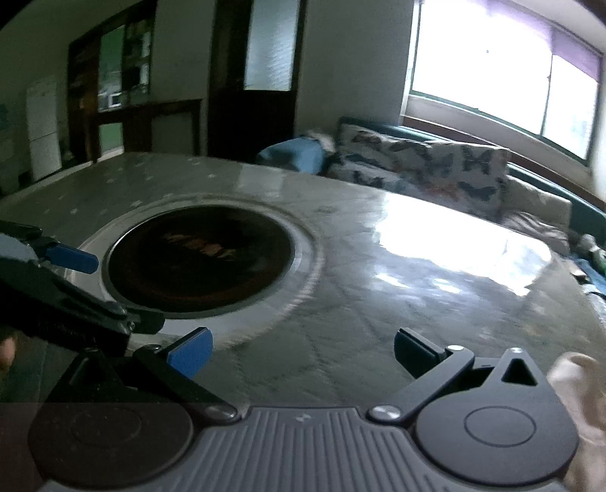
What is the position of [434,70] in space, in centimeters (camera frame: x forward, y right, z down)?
(195.2, 121.7, -179.2)

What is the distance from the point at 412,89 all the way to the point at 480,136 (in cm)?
76.4

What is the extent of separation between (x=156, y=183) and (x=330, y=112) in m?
1.739

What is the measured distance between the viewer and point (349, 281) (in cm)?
28.9

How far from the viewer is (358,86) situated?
5.569 feet

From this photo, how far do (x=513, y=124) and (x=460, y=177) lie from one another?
1.329 metres

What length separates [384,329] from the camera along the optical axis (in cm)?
23.5

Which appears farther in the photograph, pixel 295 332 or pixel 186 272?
pixel 186 272

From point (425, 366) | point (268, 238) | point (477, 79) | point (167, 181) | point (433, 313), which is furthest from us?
point (477, 79)

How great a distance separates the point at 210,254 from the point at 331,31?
6.840ft

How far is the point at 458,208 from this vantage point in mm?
1517

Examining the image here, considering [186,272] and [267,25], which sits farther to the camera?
[267,25]

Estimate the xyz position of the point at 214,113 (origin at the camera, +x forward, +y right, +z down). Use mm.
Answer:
(2235, -810, -1375)

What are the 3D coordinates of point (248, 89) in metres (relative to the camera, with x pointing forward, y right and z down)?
(2.186, -0.492, -1.578)

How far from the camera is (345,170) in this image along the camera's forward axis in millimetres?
1588

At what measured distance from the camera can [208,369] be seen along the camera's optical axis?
0.608ft

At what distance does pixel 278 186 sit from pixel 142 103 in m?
2.708

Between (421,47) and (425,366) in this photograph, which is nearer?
(425,366)

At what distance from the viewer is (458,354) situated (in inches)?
3.16

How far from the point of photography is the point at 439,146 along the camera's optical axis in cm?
150.7

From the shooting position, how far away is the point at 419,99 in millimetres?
2038

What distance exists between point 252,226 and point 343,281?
157mm

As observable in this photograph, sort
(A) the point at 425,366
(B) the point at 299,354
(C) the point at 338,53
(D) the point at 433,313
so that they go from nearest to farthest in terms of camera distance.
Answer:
(A) the point at 425,366, (B) the point at 299,354, (D) the point at 433,313, (C) the point at 338,53
